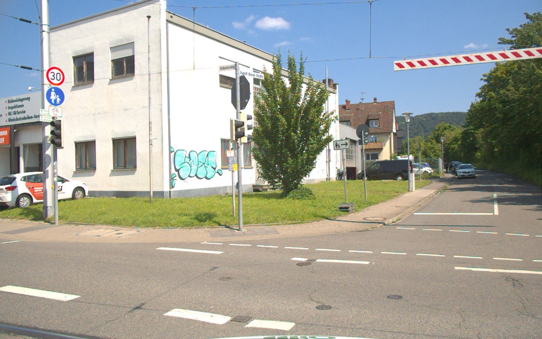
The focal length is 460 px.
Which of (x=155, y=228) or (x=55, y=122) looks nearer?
(x=155, y=228)

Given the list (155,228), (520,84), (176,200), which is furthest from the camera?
(520,84)

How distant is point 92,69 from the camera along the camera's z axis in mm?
26447

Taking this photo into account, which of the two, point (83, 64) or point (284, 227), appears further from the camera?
point (83, 64)

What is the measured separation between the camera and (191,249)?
32.5ft

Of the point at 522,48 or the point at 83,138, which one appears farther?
the point at 83,138

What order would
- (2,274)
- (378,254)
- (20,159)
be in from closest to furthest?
(2,274), (378,254), (20,159)

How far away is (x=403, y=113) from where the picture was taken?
87.7ft

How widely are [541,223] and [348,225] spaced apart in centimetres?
549

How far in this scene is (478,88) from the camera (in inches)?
2612

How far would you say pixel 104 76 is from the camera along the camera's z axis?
22515 millimetres

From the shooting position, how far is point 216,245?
1049 cm

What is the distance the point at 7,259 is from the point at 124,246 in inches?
93.3

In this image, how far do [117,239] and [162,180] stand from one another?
9.21m

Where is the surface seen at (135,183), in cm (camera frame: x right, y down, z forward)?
(-661, 76, 2146)

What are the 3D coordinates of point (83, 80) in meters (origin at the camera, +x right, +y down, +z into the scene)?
(-10.91, -4.70, 25.96)

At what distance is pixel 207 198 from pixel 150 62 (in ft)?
21.4

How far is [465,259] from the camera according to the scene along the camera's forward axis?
8598 mm

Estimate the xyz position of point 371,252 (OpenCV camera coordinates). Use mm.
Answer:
(1988, 1694, 9419)

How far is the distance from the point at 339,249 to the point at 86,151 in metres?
17.7

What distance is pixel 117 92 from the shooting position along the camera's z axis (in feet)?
72.3

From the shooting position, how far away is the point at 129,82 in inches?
850

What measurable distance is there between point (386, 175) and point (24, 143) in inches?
1143
